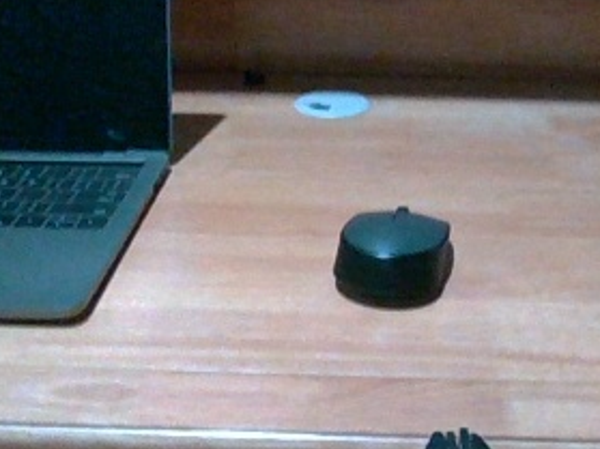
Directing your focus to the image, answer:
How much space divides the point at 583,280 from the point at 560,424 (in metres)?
0.129

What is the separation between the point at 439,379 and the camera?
15.20 inches

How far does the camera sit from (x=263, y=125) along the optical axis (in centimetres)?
69.2

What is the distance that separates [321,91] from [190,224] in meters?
0.271

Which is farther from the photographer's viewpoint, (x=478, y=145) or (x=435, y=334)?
(x=478, y=145)

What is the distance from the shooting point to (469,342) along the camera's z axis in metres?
0.413

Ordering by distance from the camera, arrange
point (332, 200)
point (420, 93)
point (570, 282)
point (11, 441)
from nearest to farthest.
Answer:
point (11, 441), point (570, 282), point (332, 200), point (420, 93)

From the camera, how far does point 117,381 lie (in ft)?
1.282

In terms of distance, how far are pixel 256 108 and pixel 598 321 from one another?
387mm

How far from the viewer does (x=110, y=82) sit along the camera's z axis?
24.12 inches

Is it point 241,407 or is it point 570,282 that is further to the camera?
point 570,282

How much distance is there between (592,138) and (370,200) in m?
0.206

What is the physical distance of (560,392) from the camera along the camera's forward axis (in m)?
0.375

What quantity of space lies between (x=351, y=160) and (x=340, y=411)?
287 mm

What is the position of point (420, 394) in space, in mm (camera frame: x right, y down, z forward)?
(54, 76, 377)

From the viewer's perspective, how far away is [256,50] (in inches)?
32.22

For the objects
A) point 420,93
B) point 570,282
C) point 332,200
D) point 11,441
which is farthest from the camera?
point 420,93

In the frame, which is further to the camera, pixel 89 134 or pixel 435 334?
pixel 89 134

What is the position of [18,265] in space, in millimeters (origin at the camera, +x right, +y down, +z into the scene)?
(-152, 23, 475)

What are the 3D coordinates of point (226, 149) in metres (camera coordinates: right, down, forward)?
(-0.054, -0.056, 0.652)

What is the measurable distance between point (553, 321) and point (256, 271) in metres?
0.164

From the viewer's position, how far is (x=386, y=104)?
733 millimetres

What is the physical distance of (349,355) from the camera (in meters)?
0.404
